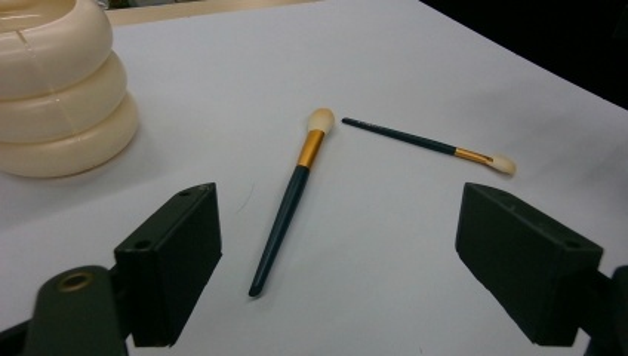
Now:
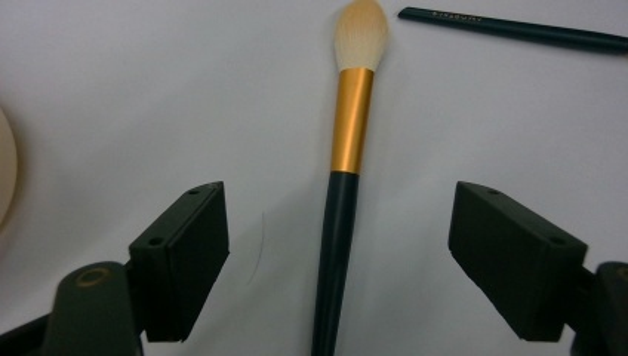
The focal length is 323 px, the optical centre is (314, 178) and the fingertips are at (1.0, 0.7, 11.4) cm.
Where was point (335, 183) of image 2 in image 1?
[297, 169]
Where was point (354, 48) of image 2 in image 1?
[317, 122]
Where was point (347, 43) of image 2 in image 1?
[313, 120]
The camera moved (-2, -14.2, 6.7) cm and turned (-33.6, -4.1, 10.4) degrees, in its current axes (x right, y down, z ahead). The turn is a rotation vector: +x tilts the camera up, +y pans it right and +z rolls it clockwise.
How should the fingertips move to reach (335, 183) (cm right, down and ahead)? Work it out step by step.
In image 1: (297, 169)
Lens distortion: small
Without the rotation = (297, 169) rotated by (33.6, 4.1, -10.4) degrees = (298, -46)
Shift in y = -46 - 183 = -229 px
Pixels from centre = -46 - 178 = -224 px
Depth = (focal length * move down - pixels from centre * move ahead) / shift = (323 * (-14.2) - (-224) * 6.7) / (-229) = (-4586.6 - (-1500.8)) / (-229) = -3085.8 / (-229) = 13.5 cm
Right of the camera = (x - centre x) * depth / focal length = (335 - 314) * 13.5 / 323 = 0.9 cm
Down from the camera = (y - centre y) * depth / focal length = (183 - 178) * 13.5 / 323 = 0.2 cm
Offset = (right, down, depth) - fingertips = (0.9, 0.2, 13.5) - (1.0, 0.7, 11.4) = (-0.1, -0.5, 2.1) cm
If I closed now, would that point be between the fingertips? no
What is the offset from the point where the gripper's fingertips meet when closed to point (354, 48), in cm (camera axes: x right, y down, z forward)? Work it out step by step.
In image 1: (317, 122)
Lens distortion: small
Without the rotation = (317, 122) rotated by (33.6, 4.1, -10.4) degrees = (310, -129)
Shift in y = -129 - 48 = -177 px
Pixels from centre = -129 - 178 = -307 px
Depth = (focal length * move down - pixels from centre * move ahead) / shift = (323 * (-14.2) - (-307) * 6.7) / (-177) = (-4586.6 - (-2056.9)) / (-177) = -2529.7 / (-177) = 14.3 cm
Right of the camera = (x - centre x) * depth / focal length = (354 - 314) * 14.3 / 323 = 1.8 cm
Down from the camera = (y - centre y) * depth / focal length = (48 - 178) * 14.3 / 323 = -5.8 cm
Offset = (right, down, depth) - fingertips = (1.8, -5.8, 14.3) - (1.0, 0.7, 11.4) = (0.8, -6.5, 2.9) cm
If I closed now, would that point be between the fingertips? no
